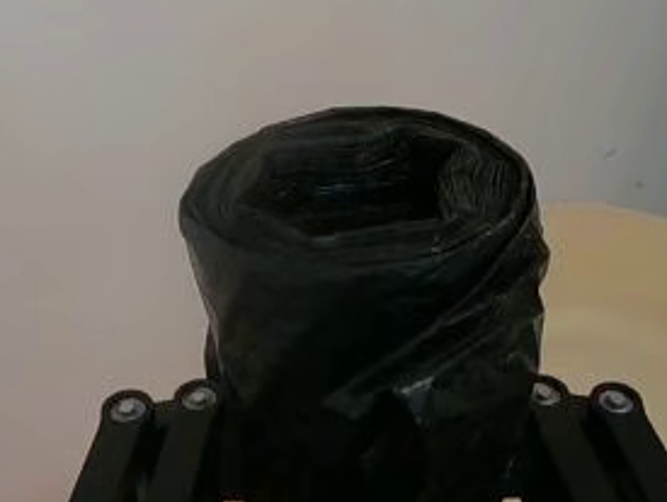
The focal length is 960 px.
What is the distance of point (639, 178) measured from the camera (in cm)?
79.9

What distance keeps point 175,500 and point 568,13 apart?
569 millimetres

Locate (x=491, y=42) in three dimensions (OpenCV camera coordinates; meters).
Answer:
(0.097, -0.128, 0.583)

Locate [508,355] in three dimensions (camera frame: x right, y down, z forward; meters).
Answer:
(0.024, 0.014, 0.130)

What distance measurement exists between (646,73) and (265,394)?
69.2 cm

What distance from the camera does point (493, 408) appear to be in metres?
0.133

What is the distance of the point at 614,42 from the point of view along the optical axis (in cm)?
69.9

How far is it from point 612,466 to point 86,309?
0.980ft

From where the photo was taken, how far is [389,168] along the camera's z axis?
0.487 feet

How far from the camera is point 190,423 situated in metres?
0.150

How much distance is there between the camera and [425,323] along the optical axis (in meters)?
0.121

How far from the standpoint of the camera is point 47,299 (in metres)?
0.388

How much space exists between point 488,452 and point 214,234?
5.0 centimetres

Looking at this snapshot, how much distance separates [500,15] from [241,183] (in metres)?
0.478

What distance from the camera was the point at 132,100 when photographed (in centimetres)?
39.8

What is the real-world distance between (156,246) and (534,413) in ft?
0.978

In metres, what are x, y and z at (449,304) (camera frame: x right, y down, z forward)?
(0.015, 0.007, 0.121)

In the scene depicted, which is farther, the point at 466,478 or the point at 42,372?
the point at 42,372

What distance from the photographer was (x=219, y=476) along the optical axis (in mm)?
149
